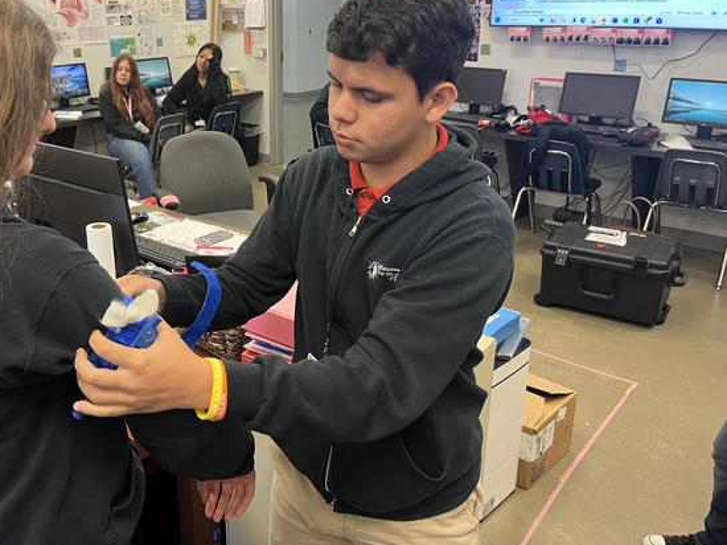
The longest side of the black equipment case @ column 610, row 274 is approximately 73 cm.
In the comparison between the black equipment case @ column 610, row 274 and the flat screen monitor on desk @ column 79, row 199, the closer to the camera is the flat screen monitor on desk.
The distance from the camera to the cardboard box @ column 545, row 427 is 339 cm.
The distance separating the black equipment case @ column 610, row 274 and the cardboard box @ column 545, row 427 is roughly 158 cm.
